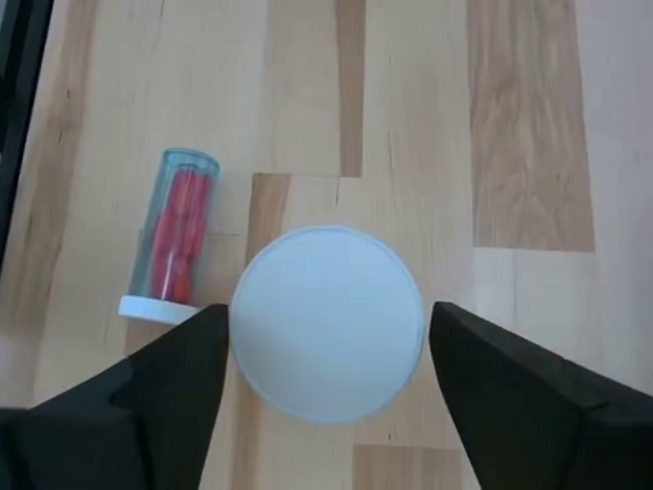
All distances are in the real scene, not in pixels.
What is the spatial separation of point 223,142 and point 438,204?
0.090 m

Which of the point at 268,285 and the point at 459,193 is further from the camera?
the point at 459,193

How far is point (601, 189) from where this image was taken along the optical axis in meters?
0.182

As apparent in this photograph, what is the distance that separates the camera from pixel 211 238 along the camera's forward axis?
17.3 centimetres

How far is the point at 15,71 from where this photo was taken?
7.27 inches

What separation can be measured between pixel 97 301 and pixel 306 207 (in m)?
0.090

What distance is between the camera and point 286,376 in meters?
0.099

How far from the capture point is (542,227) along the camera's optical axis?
17.8cm

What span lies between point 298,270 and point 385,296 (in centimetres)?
2.1

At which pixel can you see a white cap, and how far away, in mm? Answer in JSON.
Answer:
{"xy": [324, 324], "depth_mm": 101}

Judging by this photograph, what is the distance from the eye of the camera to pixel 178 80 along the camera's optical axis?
187 mm

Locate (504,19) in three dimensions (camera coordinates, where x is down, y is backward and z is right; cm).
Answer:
(-9.7, -19.7, 7.6)

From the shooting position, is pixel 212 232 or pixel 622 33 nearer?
pixel 212 232

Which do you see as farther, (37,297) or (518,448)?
(37,297)

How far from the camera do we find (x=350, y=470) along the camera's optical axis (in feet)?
0.515

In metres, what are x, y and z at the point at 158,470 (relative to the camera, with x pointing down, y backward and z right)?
(0.034, -0.064, -0.025)

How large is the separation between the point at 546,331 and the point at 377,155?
0.092m

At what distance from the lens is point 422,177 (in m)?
0.181
